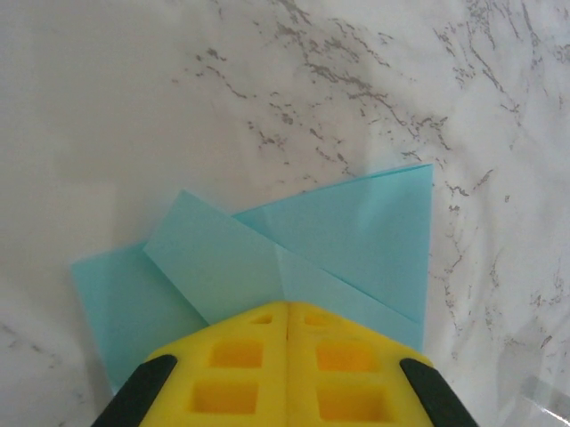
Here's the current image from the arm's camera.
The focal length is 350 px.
- Estimate how far from the lens the folded paper @ <356, 231> is.
- I'd say 101 mm.
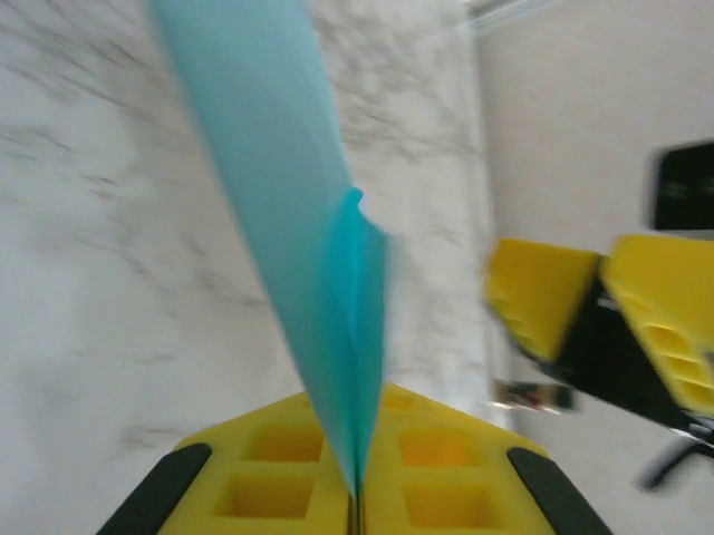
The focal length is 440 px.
- Estimate how far from the lens the point at <146, 25> is.
- I'd say 233 mm.
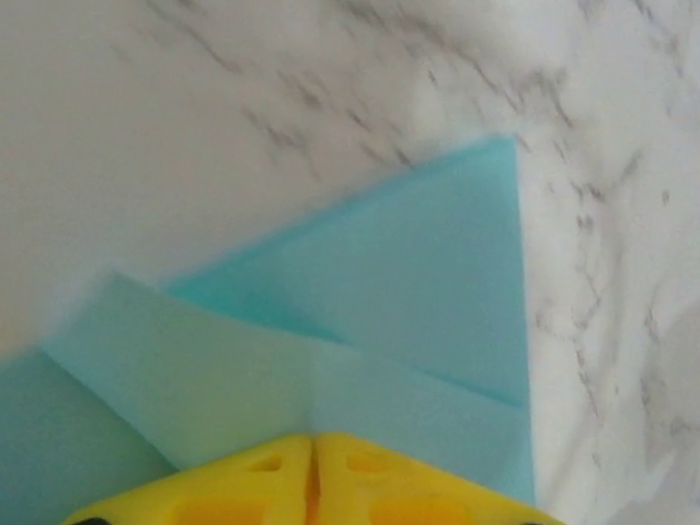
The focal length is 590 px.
- Estimate how far from the lens the marble tabletop @ <53, 55> is.
- I'd say 59 mm.
